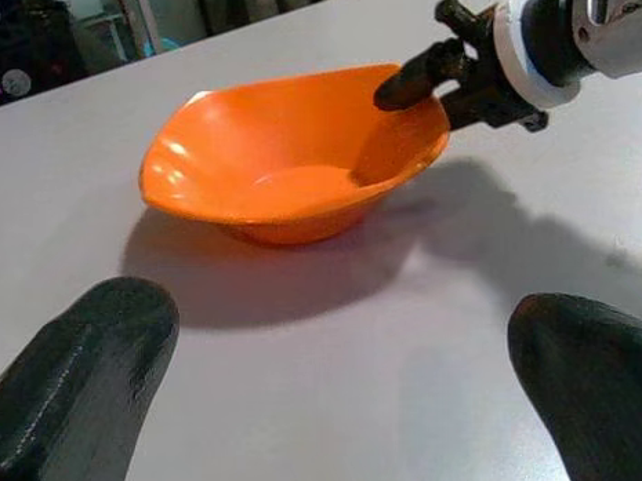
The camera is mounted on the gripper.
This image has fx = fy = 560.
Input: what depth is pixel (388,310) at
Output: 27.3 cm
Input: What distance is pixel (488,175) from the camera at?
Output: 36.0 cm
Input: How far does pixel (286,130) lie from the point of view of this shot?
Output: 39.6 cm
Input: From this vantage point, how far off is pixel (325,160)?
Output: 39.0 cm
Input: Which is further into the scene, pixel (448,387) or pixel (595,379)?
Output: pixel (448,387)
